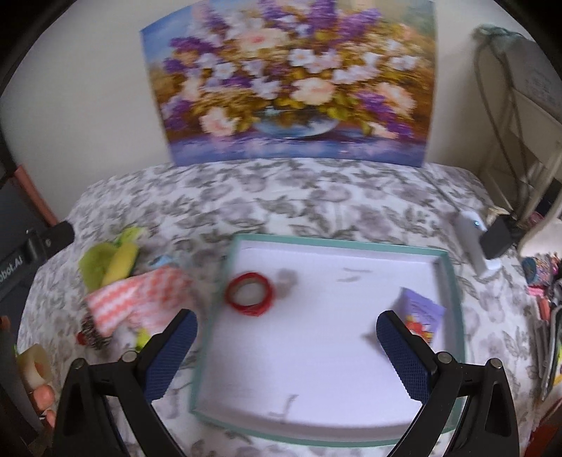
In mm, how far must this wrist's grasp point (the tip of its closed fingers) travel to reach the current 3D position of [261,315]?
128

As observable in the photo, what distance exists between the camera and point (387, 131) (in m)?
0.348

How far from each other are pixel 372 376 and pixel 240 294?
18.5 cm

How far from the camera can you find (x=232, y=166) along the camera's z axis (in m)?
0.437

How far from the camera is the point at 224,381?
0.203m

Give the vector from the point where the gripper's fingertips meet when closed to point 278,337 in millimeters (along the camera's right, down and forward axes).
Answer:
(-9, 65, 100)

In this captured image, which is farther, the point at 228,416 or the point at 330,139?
the point at 330,139

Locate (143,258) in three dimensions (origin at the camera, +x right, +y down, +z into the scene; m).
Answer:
(-0.247, 0.018, 0.318)

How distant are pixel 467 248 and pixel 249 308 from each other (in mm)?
347

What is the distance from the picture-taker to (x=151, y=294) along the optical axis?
0.202 m

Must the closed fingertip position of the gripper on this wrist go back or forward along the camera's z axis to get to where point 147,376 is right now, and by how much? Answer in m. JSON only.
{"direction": "back", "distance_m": 0.074}

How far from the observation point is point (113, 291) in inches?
7.46

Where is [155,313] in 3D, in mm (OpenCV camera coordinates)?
(-150, 76, 209)

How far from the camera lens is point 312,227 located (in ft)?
1.041

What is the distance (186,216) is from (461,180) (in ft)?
1.965

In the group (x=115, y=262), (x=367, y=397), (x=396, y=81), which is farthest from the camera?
(x=396, y=81)

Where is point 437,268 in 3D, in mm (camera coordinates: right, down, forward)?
(217, 30, 250)

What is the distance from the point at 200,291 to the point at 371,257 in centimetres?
23.5

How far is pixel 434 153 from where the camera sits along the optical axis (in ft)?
1.307

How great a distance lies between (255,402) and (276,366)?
0.160 feet

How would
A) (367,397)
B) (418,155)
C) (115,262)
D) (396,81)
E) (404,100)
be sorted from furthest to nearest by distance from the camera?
(418,155) → (404,100) → (396,81) → (115,262) → (367,397)

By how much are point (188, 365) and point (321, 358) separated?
0.522ft

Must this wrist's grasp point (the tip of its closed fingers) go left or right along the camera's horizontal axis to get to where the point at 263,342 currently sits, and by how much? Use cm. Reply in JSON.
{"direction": "left", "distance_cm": 2.5}

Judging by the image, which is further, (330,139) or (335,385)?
(330,139)

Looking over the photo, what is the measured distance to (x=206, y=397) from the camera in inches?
7.52

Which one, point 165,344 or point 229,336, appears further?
point 229,336

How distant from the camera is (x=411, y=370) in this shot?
65 mm
